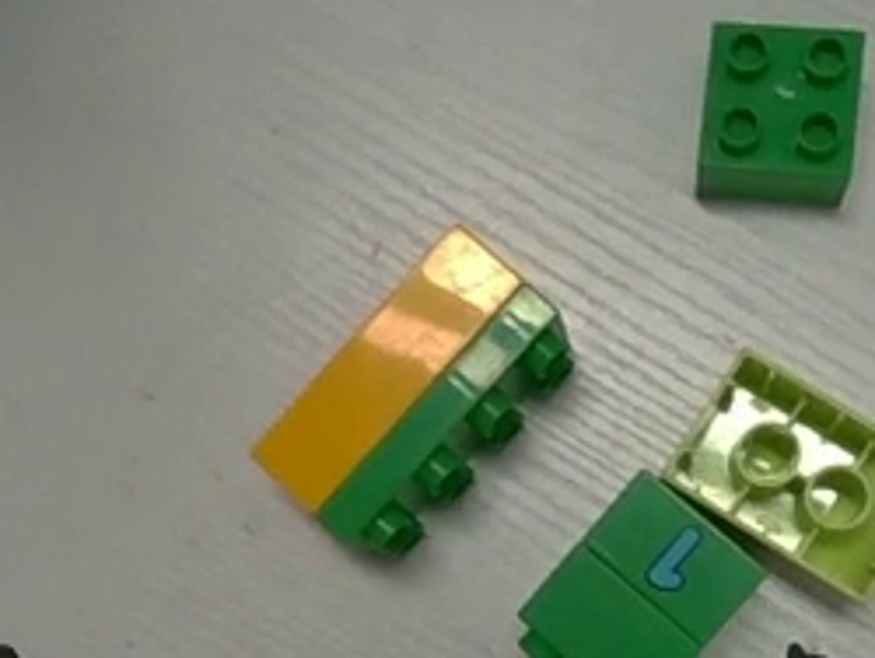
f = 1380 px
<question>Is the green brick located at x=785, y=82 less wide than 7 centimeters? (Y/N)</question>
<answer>Y</answer>
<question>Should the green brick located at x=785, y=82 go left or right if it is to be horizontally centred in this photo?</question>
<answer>left</answer>
